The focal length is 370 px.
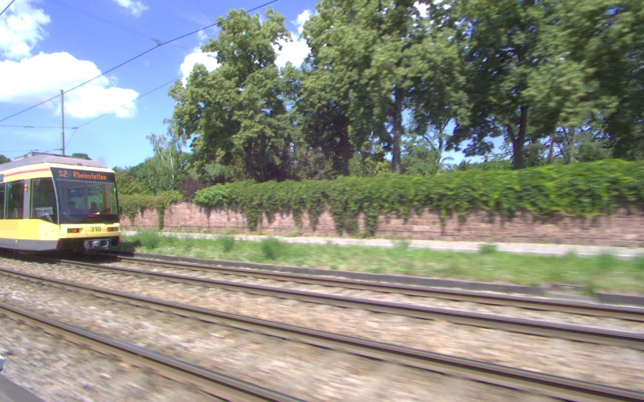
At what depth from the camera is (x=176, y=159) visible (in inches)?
1948

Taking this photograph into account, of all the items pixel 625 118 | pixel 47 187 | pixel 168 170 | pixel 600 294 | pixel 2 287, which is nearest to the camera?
pixel 600 294

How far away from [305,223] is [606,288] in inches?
559

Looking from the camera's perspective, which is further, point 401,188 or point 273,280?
point 401,188

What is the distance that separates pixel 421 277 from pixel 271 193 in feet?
43.6

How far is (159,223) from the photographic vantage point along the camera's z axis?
84.2 feet

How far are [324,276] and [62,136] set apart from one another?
110 ft

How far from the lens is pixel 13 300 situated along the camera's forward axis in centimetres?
678

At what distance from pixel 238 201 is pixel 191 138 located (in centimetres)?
919

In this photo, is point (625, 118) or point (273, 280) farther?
point (625, 118)

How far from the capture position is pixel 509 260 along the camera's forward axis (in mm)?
8039

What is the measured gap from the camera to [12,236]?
12861mm

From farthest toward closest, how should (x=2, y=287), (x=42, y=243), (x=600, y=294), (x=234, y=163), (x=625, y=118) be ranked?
(x=234, y=163), (x=625, y=118), (x=42, y=243), (x=2, y=287), (x=600, y=294)

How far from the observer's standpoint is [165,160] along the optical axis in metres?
50.0

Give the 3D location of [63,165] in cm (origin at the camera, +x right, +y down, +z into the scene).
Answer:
(-808, -107, 1164)

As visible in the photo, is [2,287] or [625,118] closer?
[2,287]

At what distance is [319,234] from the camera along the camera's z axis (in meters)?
18.5

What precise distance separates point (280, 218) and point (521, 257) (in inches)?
512

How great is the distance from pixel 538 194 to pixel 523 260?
19.0 feet

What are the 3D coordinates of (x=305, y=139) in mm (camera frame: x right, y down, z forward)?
(-1203, -4392, 27307)

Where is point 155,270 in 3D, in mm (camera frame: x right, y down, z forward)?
(-4710, 1890, 10393)

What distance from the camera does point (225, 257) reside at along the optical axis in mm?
11311

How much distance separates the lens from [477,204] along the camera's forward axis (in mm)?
14454
